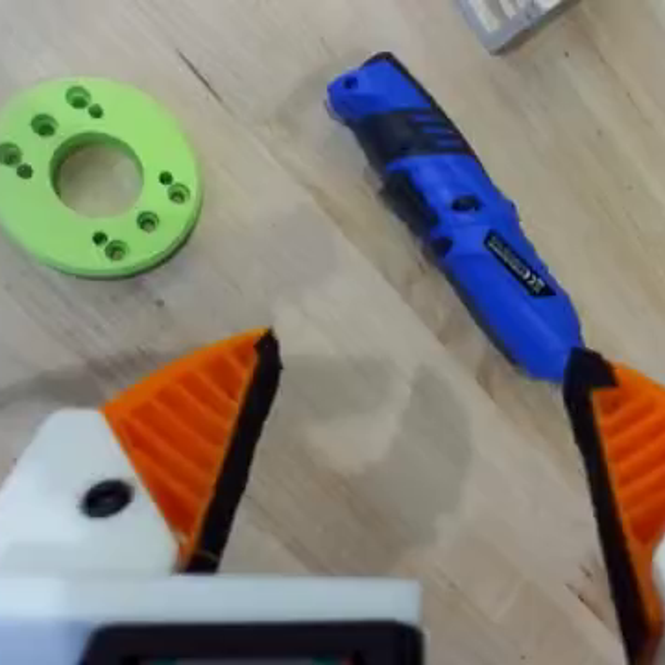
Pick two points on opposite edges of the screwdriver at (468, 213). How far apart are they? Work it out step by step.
Physical size ≈ 4.9 cm
Edge pixels: (426, 246), (500, 190)
Size in the image = sqrt((500 - 426)^2 + (246 - 190)^2) = 93 px
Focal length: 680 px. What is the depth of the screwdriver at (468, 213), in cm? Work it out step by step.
Distance from the camera = focal length * physical size / size in the image = 680 * 4.9 / 93 = 35.8 cm
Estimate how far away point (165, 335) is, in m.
0.325
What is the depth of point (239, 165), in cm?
34.2
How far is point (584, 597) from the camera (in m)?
0.418
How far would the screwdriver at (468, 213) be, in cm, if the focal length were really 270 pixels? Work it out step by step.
Distance from the camera = focal length * physical size / size in the image = 270 * 4.9 / 93 = 14.2 cm
